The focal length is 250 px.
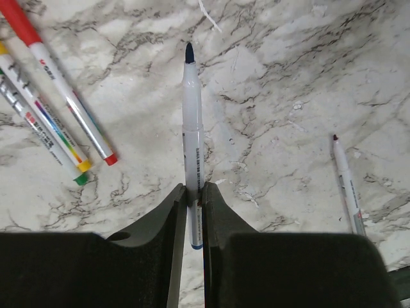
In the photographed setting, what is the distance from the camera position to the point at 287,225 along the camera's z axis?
0.24m

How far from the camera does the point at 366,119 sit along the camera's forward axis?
21.0 cm

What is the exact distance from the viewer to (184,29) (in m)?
0.18

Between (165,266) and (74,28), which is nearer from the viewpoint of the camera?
(165,266)

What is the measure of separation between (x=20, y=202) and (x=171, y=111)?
162 millimetres

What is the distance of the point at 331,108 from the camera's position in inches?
8.08

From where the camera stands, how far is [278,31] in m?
0.18

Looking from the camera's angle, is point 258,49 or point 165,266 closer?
point 165,266

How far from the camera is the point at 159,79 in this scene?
19.3 centimetres

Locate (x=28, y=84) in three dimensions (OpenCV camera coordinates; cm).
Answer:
(-13.2, -5.3, 18.4)

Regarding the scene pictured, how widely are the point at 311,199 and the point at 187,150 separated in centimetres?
16.2

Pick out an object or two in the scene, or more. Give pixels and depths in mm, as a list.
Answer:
- blue-tipped pen (192,96): 104 mm

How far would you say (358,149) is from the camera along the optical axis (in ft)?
0.72

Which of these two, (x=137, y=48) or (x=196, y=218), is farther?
(x=137, y=48)

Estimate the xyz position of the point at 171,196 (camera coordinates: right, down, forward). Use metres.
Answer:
(-0.017, 0.018, 0.120)

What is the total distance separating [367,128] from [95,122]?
228 mm

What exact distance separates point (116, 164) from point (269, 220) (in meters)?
0.15

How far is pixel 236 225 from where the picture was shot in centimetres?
8.5
